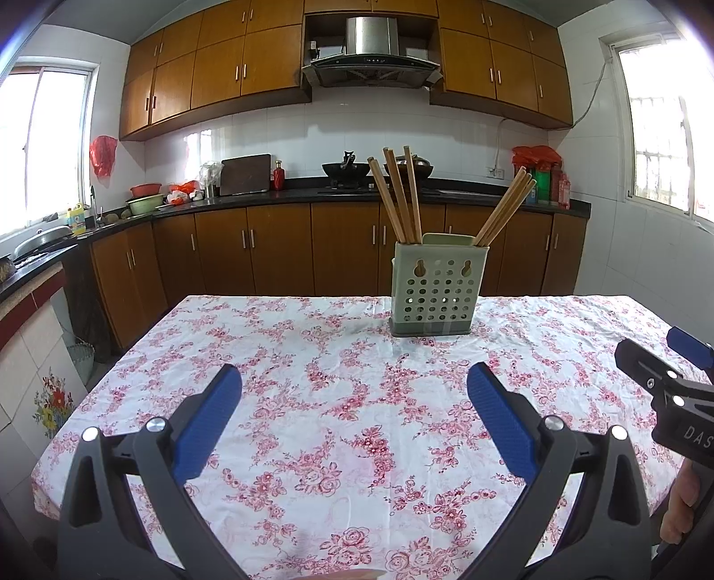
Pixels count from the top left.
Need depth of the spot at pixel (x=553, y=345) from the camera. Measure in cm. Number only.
36.1
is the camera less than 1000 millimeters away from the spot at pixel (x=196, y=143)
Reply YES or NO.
NO.
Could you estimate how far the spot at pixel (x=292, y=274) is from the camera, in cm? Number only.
160.9
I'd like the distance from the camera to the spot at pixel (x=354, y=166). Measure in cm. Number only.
149.8
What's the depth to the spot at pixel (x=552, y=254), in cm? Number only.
152.4
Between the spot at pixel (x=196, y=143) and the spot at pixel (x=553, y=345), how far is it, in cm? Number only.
255.2
